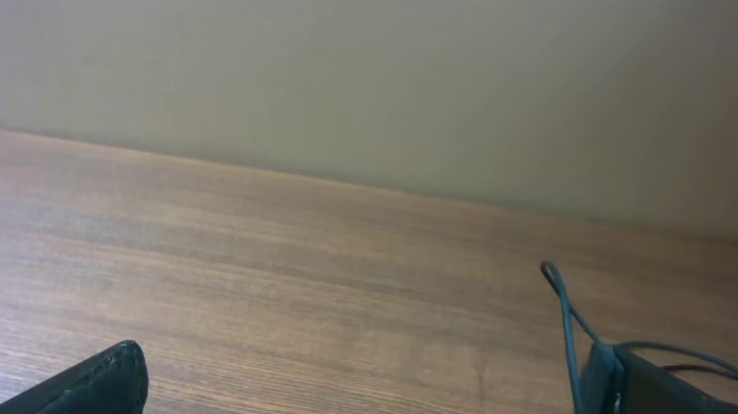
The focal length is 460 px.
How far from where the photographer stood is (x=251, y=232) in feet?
1.629

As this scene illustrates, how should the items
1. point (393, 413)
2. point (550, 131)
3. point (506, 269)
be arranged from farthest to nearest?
point (550, 131)
point (506, 269)
point (393, 413)

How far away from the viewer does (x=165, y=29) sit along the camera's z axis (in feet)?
1.939

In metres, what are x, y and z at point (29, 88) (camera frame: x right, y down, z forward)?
(-0.481, -0.168, 0.649)

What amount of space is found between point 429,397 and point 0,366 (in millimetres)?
288

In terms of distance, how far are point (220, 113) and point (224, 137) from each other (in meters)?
0.035

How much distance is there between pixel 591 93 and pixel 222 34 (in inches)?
18.62

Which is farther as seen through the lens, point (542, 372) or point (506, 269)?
point (506, 269)

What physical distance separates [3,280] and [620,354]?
459mm

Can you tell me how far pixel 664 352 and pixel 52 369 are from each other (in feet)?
1.570

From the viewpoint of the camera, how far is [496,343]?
1.261 ft

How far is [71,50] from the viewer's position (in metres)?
0.617

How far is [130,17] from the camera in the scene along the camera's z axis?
0.588 metres

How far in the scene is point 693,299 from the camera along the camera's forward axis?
48.0 cm

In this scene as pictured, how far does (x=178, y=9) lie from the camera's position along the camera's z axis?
577 millimetres

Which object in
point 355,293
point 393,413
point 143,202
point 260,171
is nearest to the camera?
point 393,413

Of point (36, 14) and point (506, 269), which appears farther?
point (36, 14)

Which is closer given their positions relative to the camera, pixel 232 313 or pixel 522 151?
pixel 232 313

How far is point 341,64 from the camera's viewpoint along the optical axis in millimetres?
588

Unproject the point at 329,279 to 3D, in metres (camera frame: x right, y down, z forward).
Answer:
(-0.037, 0.068, 0.437)

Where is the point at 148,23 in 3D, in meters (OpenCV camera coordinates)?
(-0.284, -0.237, 0.590)

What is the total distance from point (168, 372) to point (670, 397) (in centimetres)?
32.0

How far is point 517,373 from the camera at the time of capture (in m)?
0.357
